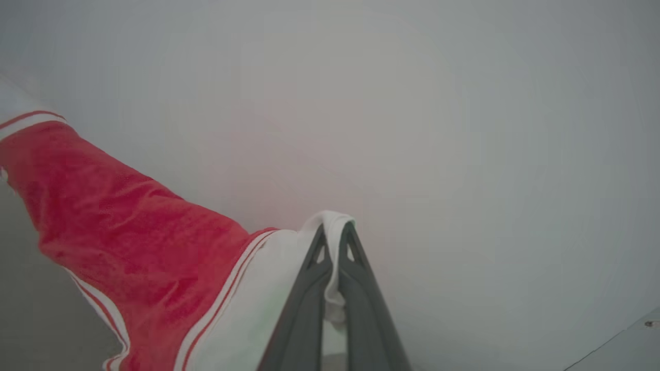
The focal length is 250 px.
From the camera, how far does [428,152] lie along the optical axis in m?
0.31

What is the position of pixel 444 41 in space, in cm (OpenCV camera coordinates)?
(11.9, -14.6, 25.6)

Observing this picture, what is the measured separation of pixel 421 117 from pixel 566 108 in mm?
139

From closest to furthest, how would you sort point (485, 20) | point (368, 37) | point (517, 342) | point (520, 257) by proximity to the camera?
point (485, 20) < point (368, 37) < point (520, 257) < point (517, 342)

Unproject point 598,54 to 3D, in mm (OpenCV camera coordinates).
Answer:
(247, -119, 218)

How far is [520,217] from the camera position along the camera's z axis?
301 mm

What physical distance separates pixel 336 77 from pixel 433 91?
11.3cm

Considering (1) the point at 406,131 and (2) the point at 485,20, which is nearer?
(2) the point at 485,20

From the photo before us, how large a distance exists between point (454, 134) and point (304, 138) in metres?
0.19

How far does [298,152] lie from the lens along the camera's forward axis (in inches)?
14.89

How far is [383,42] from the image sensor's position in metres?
0.27

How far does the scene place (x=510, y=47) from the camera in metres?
0.24

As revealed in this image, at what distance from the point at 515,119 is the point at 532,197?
0.10 m

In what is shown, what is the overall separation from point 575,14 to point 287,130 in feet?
1.08

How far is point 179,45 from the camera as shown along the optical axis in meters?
0.36

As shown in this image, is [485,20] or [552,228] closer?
[485,20]

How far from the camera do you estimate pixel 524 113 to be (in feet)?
0.84

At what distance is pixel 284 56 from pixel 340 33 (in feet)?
0.25

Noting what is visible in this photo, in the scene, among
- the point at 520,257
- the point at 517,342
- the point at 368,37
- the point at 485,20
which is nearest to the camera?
the point at 485,20

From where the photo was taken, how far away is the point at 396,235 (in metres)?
0.38

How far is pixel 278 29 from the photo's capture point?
0.995ft

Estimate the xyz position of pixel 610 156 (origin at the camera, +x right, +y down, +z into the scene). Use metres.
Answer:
(0.288, -0.029, 0.245)

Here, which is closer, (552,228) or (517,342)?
(552,228)
